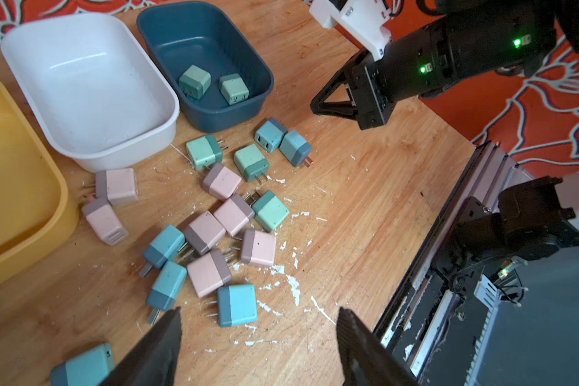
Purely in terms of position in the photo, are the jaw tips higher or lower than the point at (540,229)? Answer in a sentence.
The jaw tips are lower in the photo.

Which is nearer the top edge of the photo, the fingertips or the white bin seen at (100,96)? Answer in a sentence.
The white bin seen at (100,96) is closer to the top edge than the fingertips.

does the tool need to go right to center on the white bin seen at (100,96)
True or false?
false

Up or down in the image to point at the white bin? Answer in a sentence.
I'd say up.

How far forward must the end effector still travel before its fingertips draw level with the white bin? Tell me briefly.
Close to 34.2 cm.

